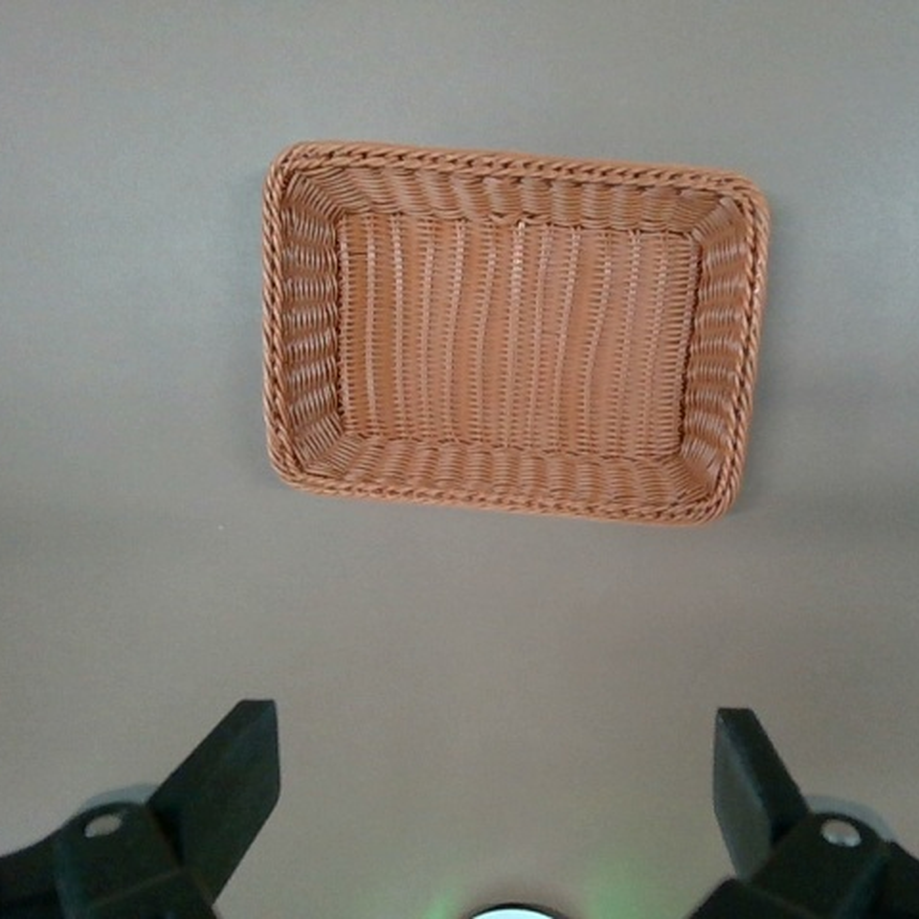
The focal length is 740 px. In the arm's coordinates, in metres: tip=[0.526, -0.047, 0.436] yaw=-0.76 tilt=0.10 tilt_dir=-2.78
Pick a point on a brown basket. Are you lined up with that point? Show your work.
Brown basket: at (506, 330)
Going straight down, the gripper lands at: (555, 448)
Gap right in the image ≈ -0.037 m
Gap up in the image ≈ 0.094 m
Image right, in the arm's axes = (cos(yaw), sin(yaw)) = (cos(-0.76), sin(-0.76)) = (0.725, -0.689)
Image up, in the arm's axes = (-sin(yaw), cos(yaw)) = (0.689, 0.725)
Move = gap right * image right + gap up * image up = -0.037 * (0.725, -0.689) + 0.094 * (0.689, 0.725) = (0.038, 0.094) m
New position = tip + move = (0.526, -0.047) + (0.038, 0.094) = (0.564, 0.047) m
Distance to move = sqrt(0.038^2 + 0.094^2) = 0.101 m
Lined up (within 0.02 m)? 0.101 >= 0.02, so no
